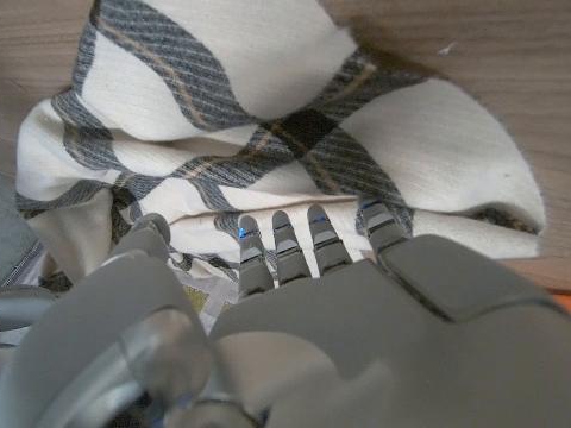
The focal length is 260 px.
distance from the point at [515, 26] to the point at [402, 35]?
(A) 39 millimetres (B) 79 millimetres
A
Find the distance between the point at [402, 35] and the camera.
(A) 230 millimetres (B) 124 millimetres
B
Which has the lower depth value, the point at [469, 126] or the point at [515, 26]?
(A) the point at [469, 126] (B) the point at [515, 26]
B
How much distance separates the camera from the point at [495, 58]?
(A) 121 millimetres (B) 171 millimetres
A
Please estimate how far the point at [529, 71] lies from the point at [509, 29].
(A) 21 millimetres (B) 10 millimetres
A
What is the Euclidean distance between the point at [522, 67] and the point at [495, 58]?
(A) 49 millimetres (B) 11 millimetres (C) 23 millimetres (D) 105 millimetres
B
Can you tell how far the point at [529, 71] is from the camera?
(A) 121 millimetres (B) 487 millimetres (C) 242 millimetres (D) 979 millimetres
A
